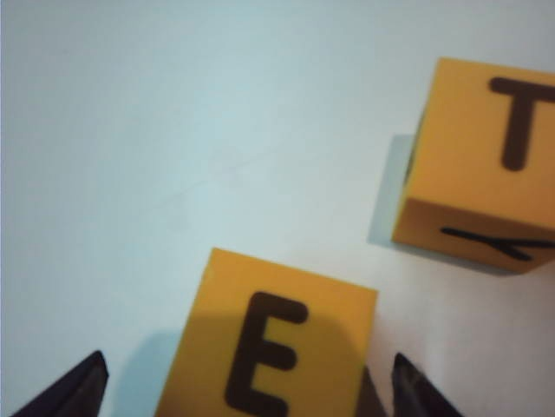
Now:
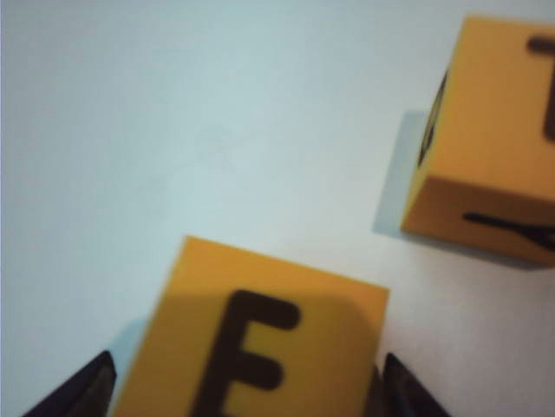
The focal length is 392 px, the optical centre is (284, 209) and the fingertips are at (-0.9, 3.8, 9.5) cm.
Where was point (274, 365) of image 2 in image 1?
[289, 351]
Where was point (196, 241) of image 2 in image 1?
[222, 252]
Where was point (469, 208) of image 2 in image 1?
[445, 223]
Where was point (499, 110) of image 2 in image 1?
[466, 142]
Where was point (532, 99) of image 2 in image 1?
[493, 132]
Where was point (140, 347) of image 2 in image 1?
[181, 339]
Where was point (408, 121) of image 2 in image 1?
[397, 143]
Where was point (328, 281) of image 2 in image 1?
[329, 285]
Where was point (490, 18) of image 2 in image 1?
[460, 60]
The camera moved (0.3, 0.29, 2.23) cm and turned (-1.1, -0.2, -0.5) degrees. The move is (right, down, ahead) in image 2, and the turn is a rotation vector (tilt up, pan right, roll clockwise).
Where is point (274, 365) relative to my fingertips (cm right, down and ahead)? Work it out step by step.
In image 1: (289, 351)
Lens distortion: small
Without the rotation = (289, 351) rotated by (1.1, 0.2, 0.5) degrees = (289, 343)
Shift in y = 343 − 365 = -22 px
Pixels from centre = 343 − 209 = 134 px
Depth = (focal length × move down − pixels from centre × move ahead) ÷ shift = (392 × 0.29 − 134 × 2.23) ÷ (-22) = (113.68 − 298.82) ÷ (-22) = -185.14 ÷ (-22) = 8.4 cm
Right of the camera = (x − centre x) × depth ÷ focal length = (274 − 284) × 8.4 ÷ 392 = -0.2 cm
Down from the camera = (y − centre y) × depth ÷ focal length = (365 − 209) × 8.4 ÷ 392 = 3.3 cm
From the fingertips = (right, down, depth) − fingertips = (-0.2, 3.3, 8.4) − (-0.9, 3.8, 9.5) = (0.7, -0.5, -1.1) cm
Is that point where the fingertips would close? yes
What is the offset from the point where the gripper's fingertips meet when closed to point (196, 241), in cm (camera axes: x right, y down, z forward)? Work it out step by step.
In image 1: (222, 252)
Lens distortion: small
Without the rotation = (222, 252) rotated by (1.1, 0.2, 0.5) degrees = (223, 244)
Shift in x = 223 − 196 = 27 px
Pixels from centre = 223 − 284 = -61 px
Depth = (focal length × move right − pixels from centre × move ahead) ÷ shift = (392 × 0.3 − (-61) × 2.23) ÷ 27 = (117.6 − (-136.03)) ÷ 27 = 253.63 ÷ 27 = 9.4 cm
Right of the camera = (x − centre x) × depth ÷ focal length = (196 − 284) × 9.4 ÷ 392 = -2.1 cm
Down from the camera = (y − centre y) × depth ÷ focal length = (241 − 209) × 9.4 ÷ 392 = 0.8 cm
From the fingertips = (right, down, depth) − fingertips = (-2.1, 0.8, 9.4) − (-0.9, 3.8, 9.5) = (-1.2, -3.0, -0.1) cm
Is that point where the fingertips would close? no
